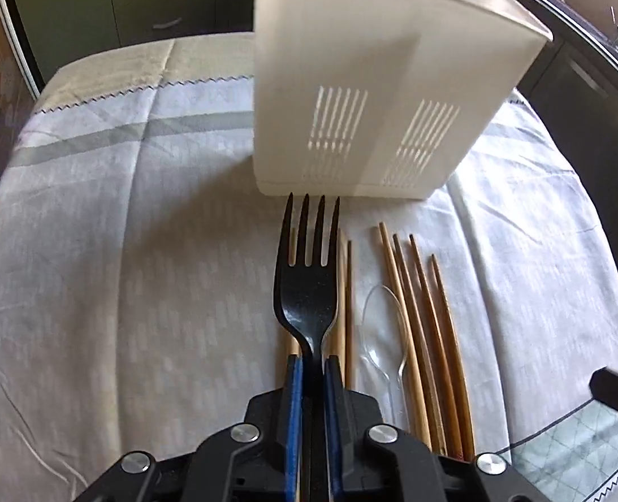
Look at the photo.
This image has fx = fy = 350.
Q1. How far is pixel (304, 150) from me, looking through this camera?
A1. 7.5in

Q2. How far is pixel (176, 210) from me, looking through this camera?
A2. 8.6in

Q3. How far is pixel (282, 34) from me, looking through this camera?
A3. 4.8in

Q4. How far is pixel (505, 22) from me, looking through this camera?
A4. 4.3in

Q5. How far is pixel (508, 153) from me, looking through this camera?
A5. 11.8in

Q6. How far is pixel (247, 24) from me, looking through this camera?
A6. 58.0in

